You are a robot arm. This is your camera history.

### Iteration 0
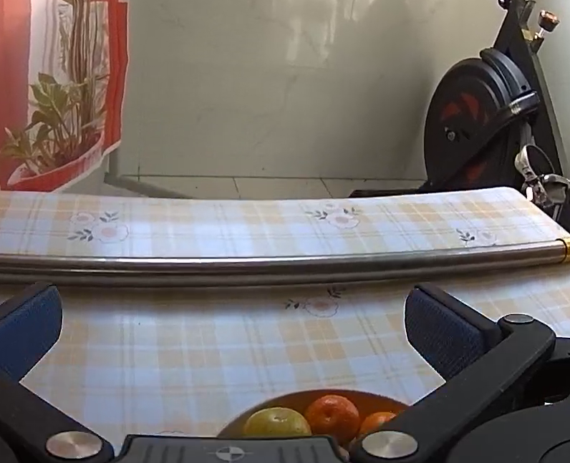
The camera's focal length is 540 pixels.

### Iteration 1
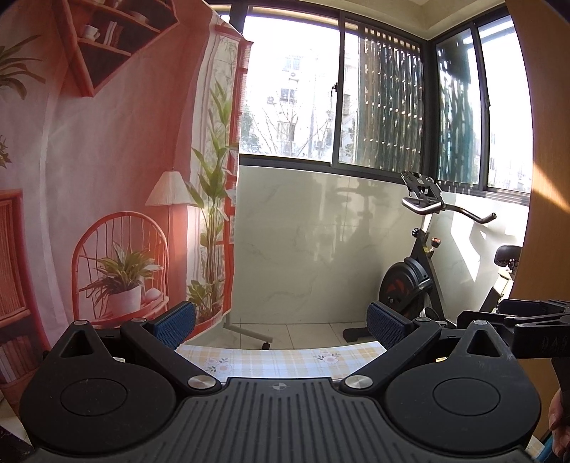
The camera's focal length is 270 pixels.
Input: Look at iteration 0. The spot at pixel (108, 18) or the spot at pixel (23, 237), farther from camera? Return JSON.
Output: {"estimate": "spot at pixel (108, 18)"}
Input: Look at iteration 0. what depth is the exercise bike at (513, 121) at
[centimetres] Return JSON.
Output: {"estimate_cm": 124.9}
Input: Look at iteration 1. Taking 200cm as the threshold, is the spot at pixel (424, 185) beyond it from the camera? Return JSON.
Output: {"estimate": false}
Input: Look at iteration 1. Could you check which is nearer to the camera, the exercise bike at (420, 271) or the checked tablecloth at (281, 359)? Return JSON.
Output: {"estimate": "checked tablecloth"}
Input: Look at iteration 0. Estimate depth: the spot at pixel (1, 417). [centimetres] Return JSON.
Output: {"estimate_cm": 6.5}
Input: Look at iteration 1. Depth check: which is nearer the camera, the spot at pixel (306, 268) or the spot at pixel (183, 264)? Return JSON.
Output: {"estimate": "spot at pixel (183, 264)"}
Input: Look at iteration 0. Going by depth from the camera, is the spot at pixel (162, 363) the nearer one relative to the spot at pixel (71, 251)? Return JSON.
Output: {"estimate": true}
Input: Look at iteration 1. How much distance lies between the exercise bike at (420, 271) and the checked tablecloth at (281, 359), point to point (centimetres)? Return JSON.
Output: {"estimate_cm": 98.0}
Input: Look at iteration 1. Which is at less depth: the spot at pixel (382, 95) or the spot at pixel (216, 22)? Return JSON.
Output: {"estimate": "spot at pixel (216, 22)"}
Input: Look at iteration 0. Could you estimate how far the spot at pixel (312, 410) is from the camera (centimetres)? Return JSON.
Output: {"estimate_cm": 35.5}
